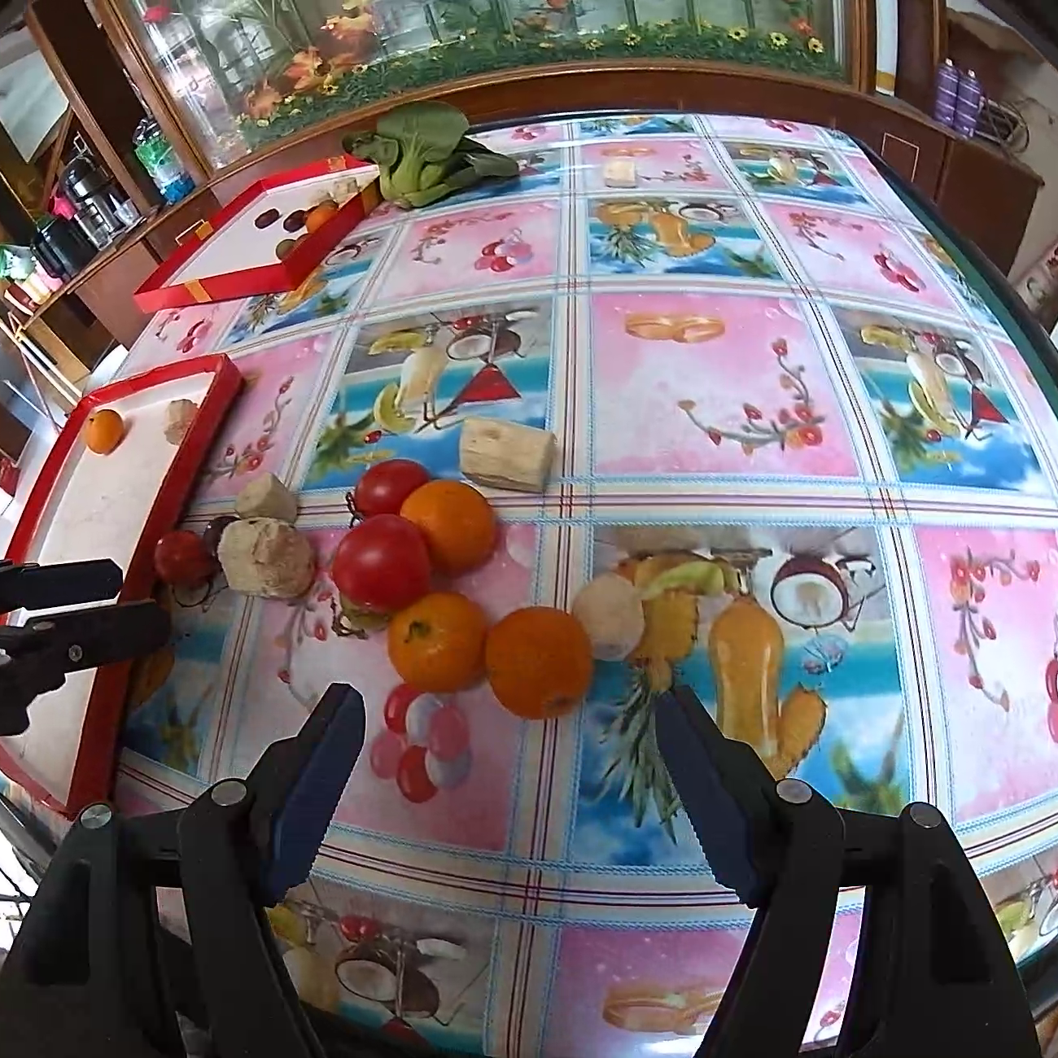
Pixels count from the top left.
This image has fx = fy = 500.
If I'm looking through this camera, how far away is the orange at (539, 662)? Approximately 5.8 inches.
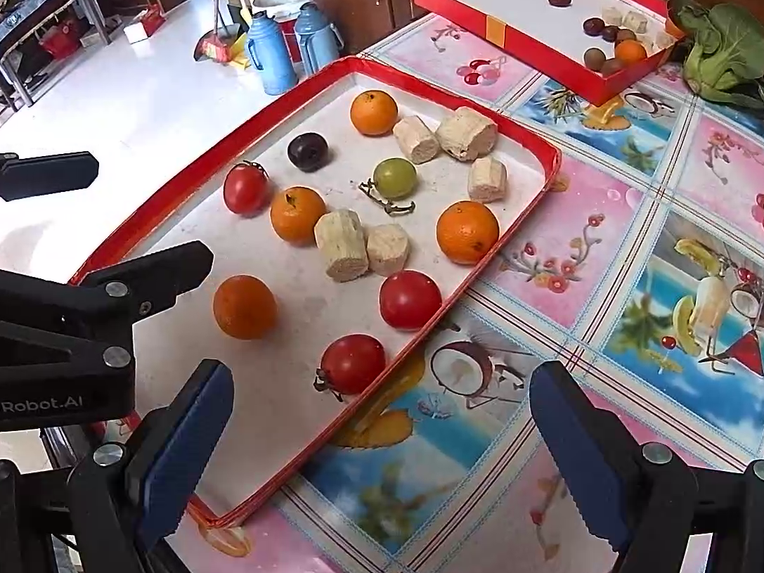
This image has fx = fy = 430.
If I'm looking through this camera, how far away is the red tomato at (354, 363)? Approximately 8.0 inches.
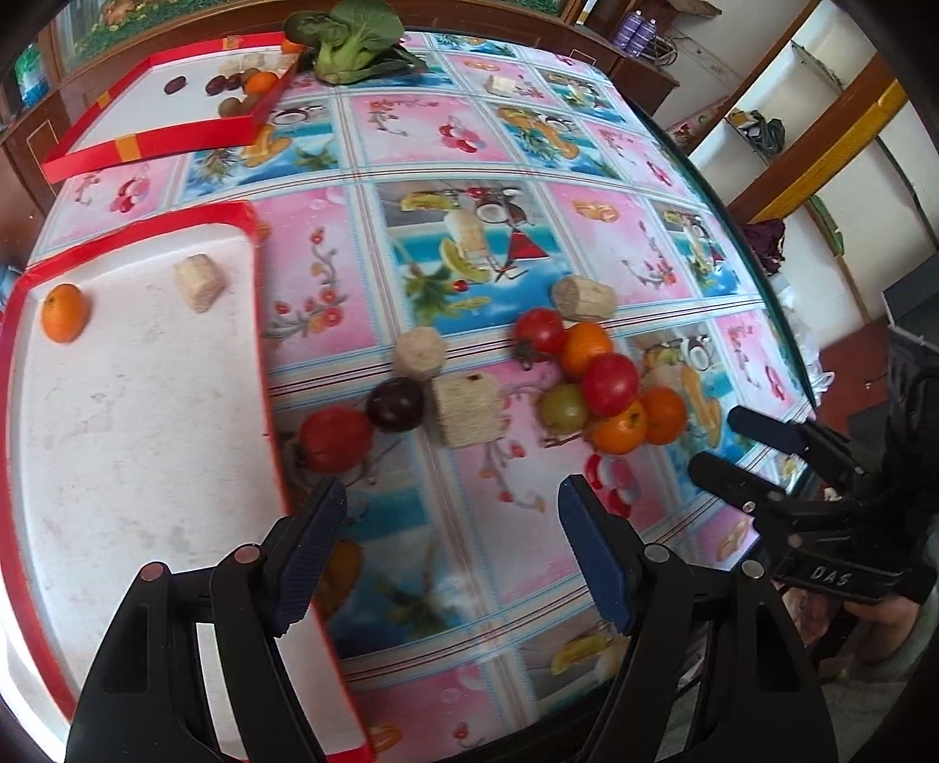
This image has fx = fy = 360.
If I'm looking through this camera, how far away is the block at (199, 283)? Approximately 5.7 inches.
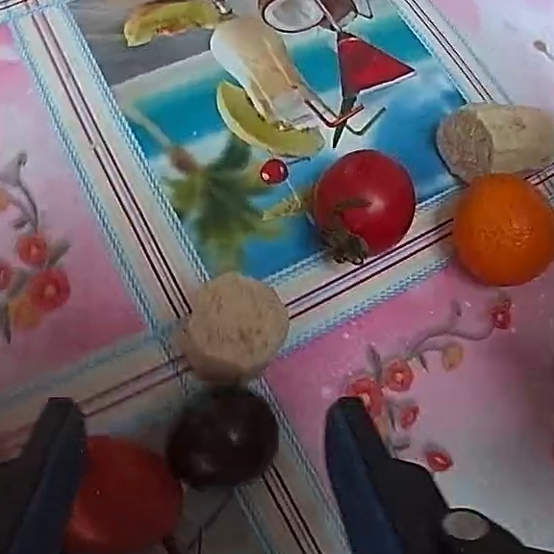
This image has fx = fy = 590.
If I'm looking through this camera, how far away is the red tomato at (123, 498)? Approximately 4.9 inches.
